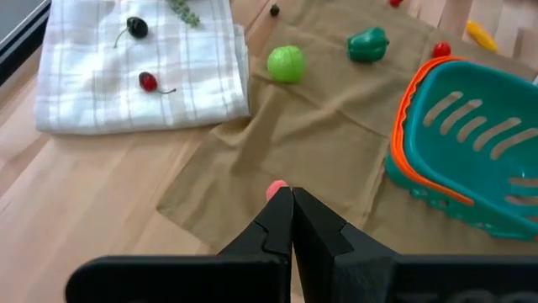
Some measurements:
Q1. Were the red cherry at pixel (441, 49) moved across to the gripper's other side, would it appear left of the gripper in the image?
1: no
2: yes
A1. 2

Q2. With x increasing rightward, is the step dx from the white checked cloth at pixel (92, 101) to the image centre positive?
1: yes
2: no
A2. 1

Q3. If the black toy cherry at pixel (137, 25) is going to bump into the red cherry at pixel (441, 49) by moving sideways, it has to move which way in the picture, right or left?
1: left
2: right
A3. 2

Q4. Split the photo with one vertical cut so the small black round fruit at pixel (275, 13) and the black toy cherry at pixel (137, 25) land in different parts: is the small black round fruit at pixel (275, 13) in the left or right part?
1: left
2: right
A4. 2

